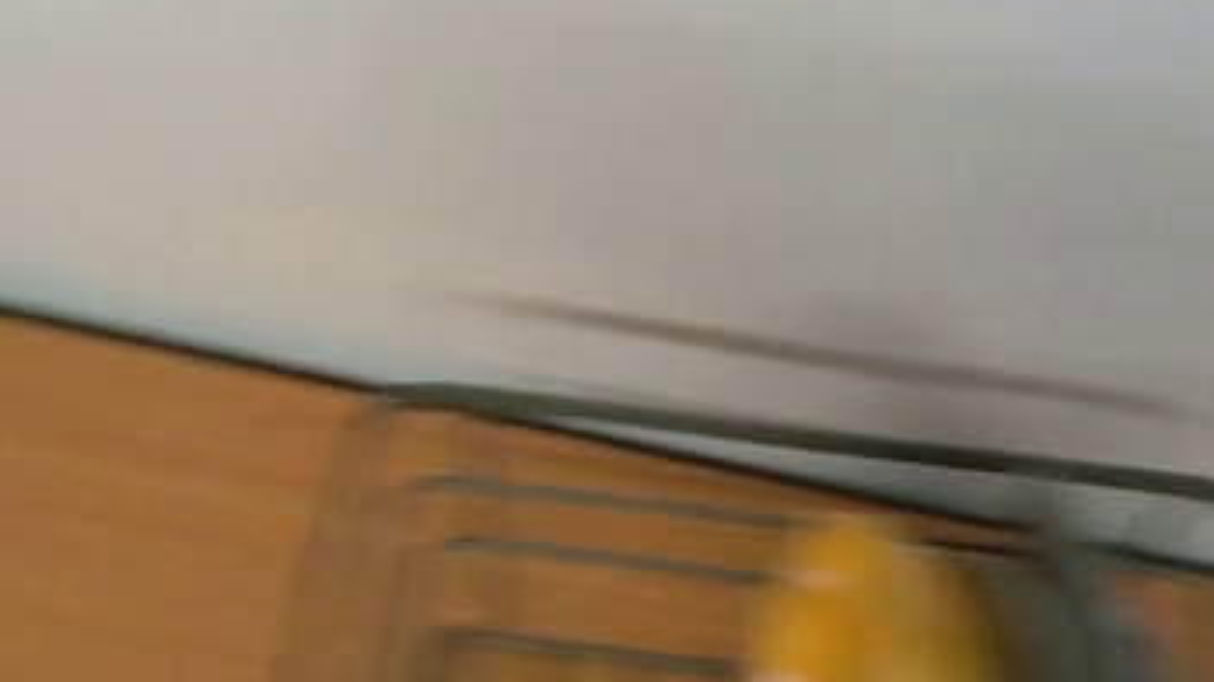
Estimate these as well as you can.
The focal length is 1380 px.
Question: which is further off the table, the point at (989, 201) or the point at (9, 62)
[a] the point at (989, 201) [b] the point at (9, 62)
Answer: a

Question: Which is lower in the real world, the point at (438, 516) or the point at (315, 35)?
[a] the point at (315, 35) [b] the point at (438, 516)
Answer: b

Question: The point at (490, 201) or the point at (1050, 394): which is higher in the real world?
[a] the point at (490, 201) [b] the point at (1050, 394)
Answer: a

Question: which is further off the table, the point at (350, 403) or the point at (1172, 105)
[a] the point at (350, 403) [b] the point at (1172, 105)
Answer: b

